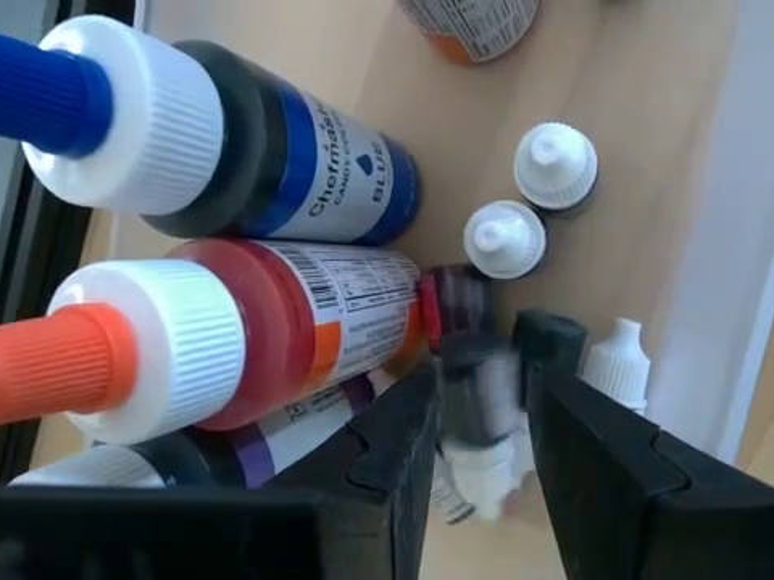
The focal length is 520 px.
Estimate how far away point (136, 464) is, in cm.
9.4
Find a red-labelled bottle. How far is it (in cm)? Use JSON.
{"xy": [324, 297], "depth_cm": 10.3}
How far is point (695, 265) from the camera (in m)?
0.135
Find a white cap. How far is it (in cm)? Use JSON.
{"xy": [145, 174], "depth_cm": 7.4}
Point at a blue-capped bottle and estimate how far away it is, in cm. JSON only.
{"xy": [170, 136], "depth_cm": 7.3}
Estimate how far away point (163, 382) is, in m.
0.074
